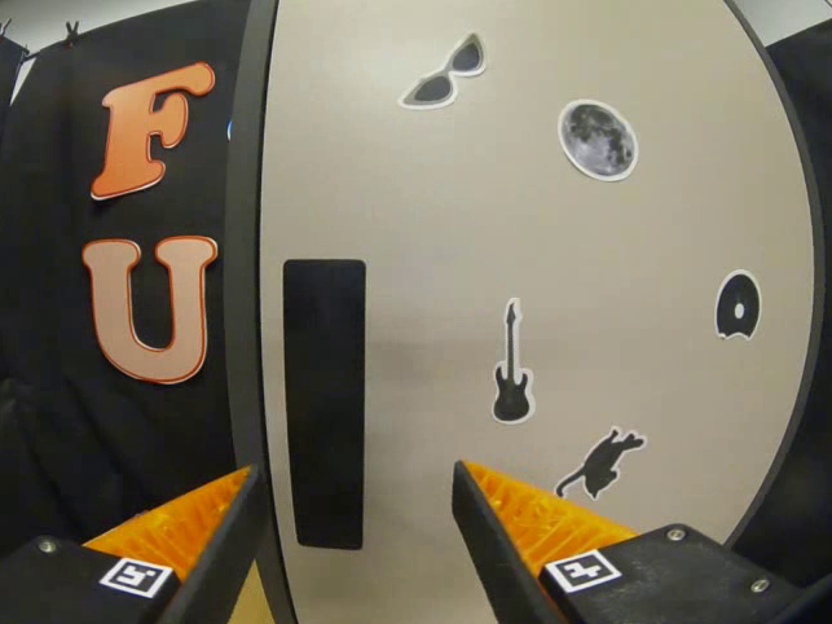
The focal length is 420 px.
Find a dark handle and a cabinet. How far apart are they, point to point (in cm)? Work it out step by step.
Dark handle: pixel (325, 403), depth: about 20.0 cm
Cabinet: pixel (545, 329), depth: about 19.3 cm
Difference in the image plane: about 11.5 cm
Depth difference = 20.0 - 19.3 = 0.7 cm
Straight-line distance = sqrt(difference in the image plane^2 + depth difference^2) = sqrt(11.5^2 + 0.7^2) = 11.5 cm
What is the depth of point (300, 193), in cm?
19.9
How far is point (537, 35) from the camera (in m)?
0.188
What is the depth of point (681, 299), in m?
0.187
